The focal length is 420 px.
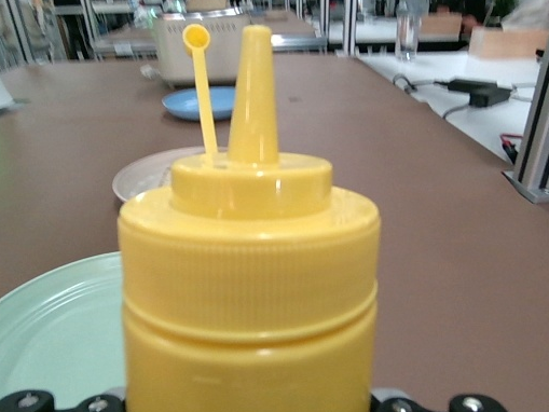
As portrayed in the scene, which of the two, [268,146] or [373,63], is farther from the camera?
[373,63]

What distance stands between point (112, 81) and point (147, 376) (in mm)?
1281

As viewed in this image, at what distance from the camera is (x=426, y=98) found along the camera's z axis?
0.97 metres

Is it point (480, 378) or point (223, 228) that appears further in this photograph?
point (480, 378)

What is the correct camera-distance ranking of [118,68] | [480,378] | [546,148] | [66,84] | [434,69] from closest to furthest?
[480,378] → [546,148] → [66,84] → [434,69] → [118,68]

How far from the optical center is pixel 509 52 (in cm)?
143.6

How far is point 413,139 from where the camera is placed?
28.13 inches

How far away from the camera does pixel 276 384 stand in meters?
0.08

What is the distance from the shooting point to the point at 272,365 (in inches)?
3.01

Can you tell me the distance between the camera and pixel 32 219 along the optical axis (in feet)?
1.67

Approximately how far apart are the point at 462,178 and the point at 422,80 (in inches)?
26.84

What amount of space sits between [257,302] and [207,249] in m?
0.01

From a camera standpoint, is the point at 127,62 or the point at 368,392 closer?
the point at 368,392

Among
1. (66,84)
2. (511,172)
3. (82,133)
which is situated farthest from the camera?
(66,84)

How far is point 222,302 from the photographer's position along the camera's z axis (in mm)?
75

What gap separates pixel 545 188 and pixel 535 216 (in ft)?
0.23

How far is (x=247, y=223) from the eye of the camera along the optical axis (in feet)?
0.25

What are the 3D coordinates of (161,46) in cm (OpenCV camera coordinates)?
(-28.7, -40.5, 107.8)

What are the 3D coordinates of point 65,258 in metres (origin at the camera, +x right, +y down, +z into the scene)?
(-0.213, 0.054, 0.433)

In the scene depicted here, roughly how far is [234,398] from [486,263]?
0.39 metres

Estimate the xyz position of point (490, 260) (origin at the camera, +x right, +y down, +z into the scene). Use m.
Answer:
(0.215, 0.054, 0.403)

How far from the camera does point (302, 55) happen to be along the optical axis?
1.55 meters

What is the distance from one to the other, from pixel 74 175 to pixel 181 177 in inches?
23.83
